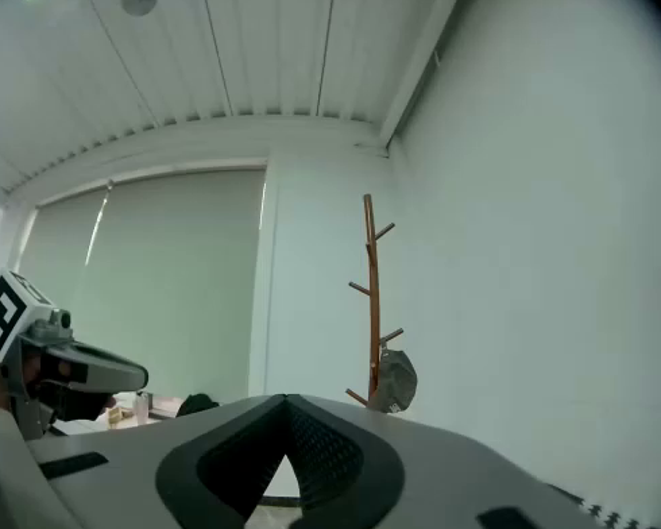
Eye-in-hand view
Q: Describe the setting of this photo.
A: It's a white-walled room with a ribbed white ceiling and pale blinds.
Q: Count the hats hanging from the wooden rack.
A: One
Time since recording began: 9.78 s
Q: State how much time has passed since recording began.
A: 9.78 s
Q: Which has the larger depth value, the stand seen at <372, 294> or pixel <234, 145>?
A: Pixel <234, 145>.
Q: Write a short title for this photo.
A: Coat Rack in a White Corner
